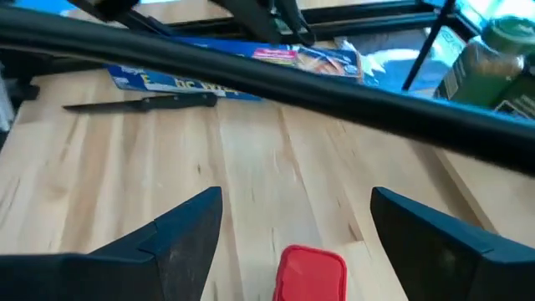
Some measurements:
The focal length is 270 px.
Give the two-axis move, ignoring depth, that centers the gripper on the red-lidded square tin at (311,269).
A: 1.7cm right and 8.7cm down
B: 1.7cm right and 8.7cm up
A
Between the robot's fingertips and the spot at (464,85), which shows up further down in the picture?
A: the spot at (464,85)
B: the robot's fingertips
B
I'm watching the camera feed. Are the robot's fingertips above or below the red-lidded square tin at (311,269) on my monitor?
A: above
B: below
A
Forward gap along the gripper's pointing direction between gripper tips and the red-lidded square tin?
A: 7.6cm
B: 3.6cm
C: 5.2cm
C
